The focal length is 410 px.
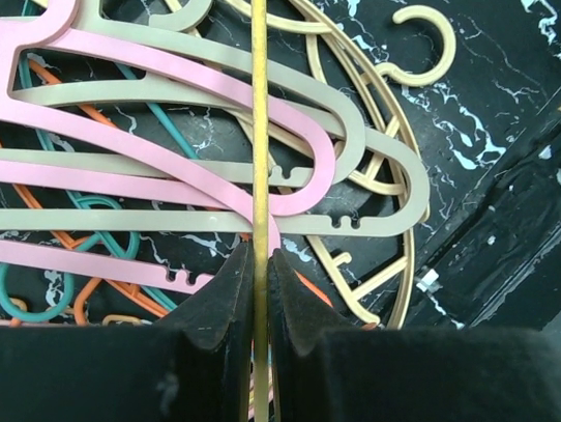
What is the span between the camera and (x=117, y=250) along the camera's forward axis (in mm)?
298

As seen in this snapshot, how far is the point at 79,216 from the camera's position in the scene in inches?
11.24

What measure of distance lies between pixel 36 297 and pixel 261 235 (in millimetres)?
282

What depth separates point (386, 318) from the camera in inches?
14.51

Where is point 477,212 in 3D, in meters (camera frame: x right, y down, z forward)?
(0.180, 0.001, 0.375)

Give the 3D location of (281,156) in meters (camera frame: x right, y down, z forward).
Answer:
(0.000, -0.047, 0.346)

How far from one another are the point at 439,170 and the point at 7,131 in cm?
36.4

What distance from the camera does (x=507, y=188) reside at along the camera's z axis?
14.85 inches

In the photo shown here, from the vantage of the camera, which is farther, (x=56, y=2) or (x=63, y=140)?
(x=63, y=140)

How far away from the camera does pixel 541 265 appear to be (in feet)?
1.255

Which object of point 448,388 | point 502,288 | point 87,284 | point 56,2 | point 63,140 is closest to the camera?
point 448,388

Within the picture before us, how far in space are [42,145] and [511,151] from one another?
0.397 m

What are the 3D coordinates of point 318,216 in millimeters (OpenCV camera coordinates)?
(28, 4, 304)

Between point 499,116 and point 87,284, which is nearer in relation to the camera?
point 87,284

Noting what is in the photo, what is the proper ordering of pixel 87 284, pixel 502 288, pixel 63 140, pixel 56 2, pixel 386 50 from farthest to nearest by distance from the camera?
pixel 502 288 → pixel 386 50 → pixel 63 140 → pixel 87 284 → pixel 56 2

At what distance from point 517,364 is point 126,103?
0.344m

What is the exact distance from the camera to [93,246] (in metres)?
0.304

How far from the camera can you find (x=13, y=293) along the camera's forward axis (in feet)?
1.067

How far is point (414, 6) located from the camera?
339mm

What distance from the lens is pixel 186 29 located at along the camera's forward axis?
0.996ft

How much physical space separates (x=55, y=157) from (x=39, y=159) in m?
0.011

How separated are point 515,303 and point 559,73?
21.5 centimetres
